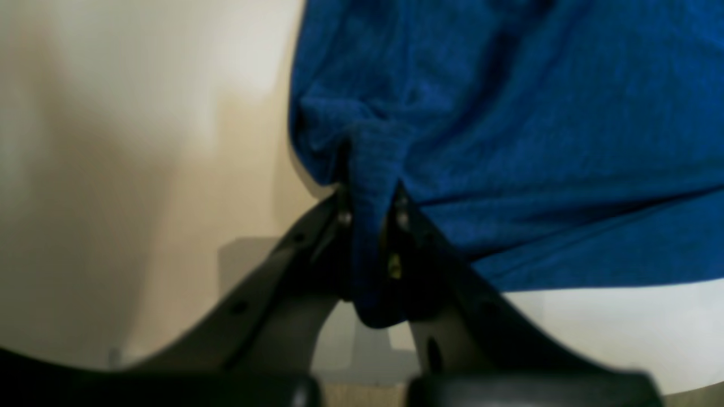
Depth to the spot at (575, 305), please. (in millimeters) 145 millimetres
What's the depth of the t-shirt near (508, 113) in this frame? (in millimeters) 124 millimetres
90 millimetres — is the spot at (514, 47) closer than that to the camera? no
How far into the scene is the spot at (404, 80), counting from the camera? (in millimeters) 121 millimetres
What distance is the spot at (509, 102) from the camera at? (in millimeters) 123 millimetres
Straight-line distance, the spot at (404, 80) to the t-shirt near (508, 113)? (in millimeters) 44 millimetres
